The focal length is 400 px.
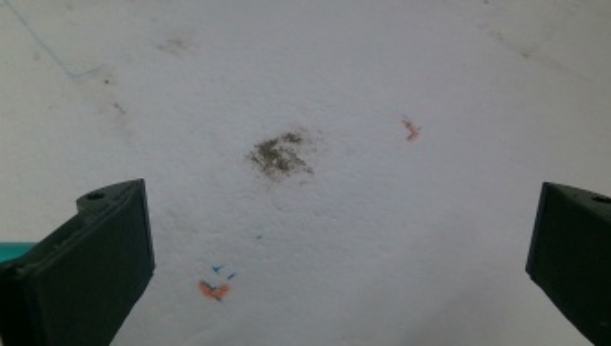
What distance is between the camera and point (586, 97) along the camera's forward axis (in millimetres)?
192

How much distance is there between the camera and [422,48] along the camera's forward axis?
0.195 meters

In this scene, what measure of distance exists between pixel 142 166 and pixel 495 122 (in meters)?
0.145

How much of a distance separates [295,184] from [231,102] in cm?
4.5

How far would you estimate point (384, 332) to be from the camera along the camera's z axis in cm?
11.5

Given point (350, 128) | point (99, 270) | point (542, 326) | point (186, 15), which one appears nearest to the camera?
point (99, 270)

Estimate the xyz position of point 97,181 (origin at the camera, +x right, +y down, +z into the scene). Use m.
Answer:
(-0.069, 0.003, 0.129)

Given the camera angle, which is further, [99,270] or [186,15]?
[186,15]

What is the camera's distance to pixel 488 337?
0.118 metres

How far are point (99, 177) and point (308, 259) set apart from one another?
75mm

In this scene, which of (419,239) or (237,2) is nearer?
(419,239)

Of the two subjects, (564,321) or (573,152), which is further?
(573,152)

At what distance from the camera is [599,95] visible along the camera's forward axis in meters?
0.194

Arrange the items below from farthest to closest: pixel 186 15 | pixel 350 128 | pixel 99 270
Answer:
pixel 186 15
pixel 350 128
pixel 99 270

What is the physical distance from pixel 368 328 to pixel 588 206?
0.213ft

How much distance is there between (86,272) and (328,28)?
162mm

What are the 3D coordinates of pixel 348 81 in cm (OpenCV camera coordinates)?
(1.9, -4.0, 17.4)

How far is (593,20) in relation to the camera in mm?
234

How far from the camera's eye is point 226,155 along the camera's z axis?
142 millimetres

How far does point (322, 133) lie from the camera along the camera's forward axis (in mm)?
154

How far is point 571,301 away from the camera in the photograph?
0.083 meters

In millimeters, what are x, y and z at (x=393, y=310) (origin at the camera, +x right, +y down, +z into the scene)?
(27, 41, 119)

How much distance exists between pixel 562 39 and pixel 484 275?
0.531 ft
